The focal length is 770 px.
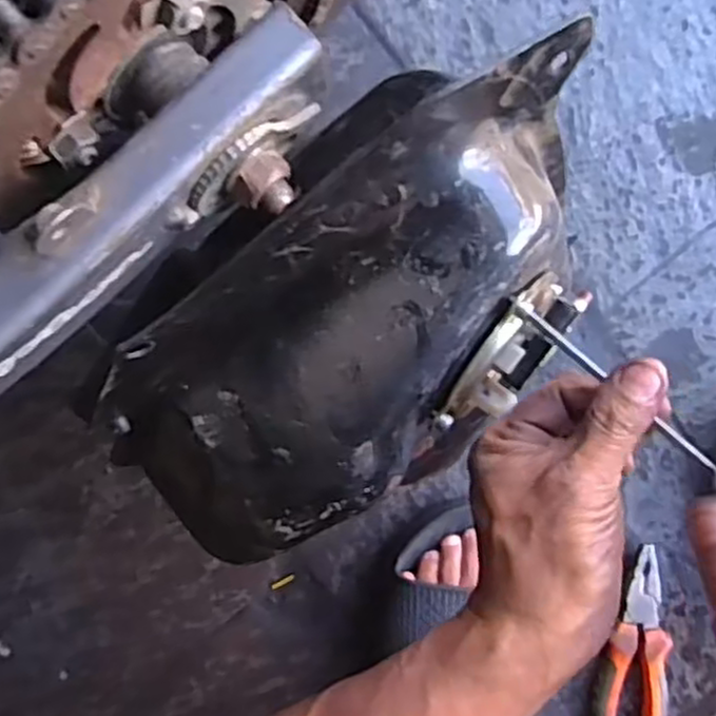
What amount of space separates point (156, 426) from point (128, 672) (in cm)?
33.0

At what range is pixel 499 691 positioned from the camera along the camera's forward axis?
306 millimetres

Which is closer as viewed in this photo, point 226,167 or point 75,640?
point 226,167

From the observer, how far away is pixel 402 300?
1.039 feet

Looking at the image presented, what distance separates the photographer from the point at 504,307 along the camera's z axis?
0.327 metres

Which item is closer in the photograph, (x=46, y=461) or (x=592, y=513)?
(x=592, y=513)

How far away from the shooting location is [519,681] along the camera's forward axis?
30.4cm

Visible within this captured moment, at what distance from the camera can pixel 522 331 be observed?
0.343 metres

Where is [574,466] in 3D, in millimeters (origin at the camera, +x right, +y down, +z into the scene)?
(86, 43, 299)

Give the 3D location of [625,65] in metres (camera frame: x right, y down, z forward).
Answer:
(0.199, -0.215, 0.577)

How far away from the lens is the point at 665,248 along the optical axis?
0.580 meters

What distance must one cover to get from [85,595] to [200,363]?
13.62 inches

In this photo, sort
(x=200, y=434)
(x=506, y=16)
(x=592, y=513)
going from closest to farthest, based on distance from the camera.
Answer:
(x=592, y=513) → (x=200, y=434) → (x=506, y=16)

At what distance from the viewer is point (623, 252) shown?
0.582 meters

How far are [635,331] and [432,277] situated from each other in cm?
32.9

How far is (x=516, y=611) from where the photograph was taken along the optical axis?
0.980 ft

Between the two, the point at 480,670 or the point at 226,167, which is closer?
the point at 226,167

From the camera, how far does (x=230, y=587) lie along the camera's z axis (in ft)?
1.965

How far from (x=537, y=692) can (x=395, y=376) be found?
14.4cm

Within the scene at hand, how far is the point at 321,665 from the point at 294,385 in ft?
1.168

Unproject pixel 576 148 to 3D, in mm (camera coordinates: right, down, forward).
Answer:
(164, -156, 582)

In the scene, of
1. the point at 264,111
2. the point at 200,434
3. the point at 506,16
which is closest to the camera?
the point at 264,111

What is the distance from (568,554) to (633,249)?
0.356 m
